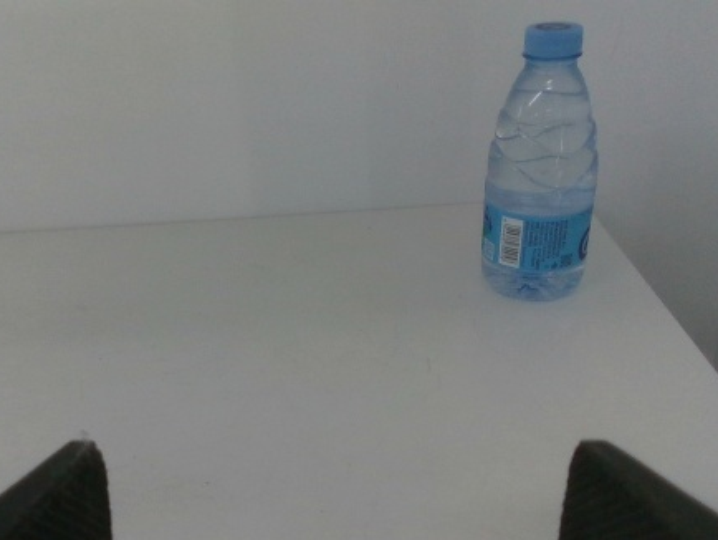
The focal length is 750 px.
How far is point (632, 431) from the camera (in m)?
0.376
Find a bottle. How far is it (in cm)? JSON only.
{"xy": [540, 184], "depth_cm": 44.1}
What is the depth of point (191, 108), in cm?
59.2
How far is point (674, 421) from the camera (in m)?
0.381
